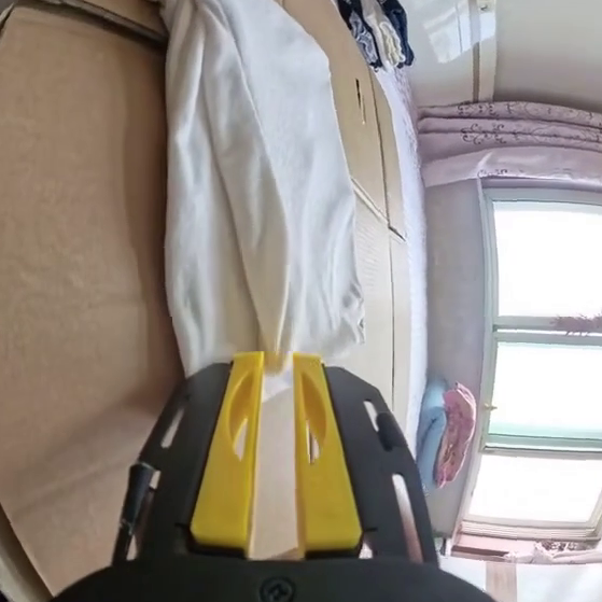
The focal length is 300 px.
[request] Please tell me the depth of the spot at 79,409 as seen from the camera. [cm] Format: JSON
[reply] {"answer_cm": 12.4}
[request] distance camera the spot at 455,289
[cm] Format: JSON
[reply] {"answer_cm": 244.4}
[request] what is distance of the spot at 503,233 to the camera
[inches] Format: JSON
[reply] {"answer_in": 97.2}
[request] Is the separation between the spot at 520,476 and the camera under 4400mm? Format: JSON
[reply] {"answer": true}
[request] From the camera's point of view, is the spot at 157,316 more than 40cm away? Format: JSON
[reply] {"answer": false}
